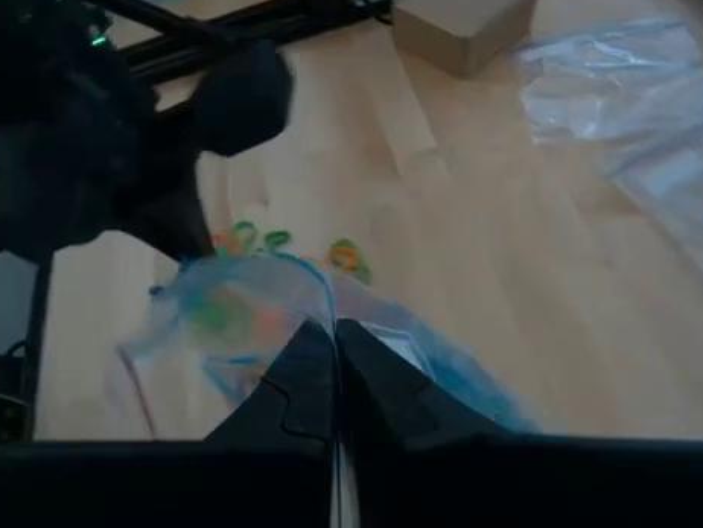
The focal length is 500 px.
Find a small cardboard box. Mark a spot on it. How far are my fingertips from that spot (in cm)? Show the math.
Where the fingertips would meet: pixel (327, 340), depth ≈ 10.9 cm
Small cardboard box: pixel (463, 19), depth ≈ 49.1 cm
Forward = object depth - fingertip depth = 49.1 - 10.9 = 38.2 cm
Right of the fingertips ≈ 17.3 cm
Down from the fingertips ≈ -25.5 cm
Total distance = √(forward² + right² + down²) = √(38.2² + 17.3² + (-25.5)²) = 49.1 cm
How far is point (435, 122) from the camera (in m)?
0.496
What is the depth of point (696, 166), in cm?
39.9
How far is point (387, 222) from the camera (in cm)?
45.2
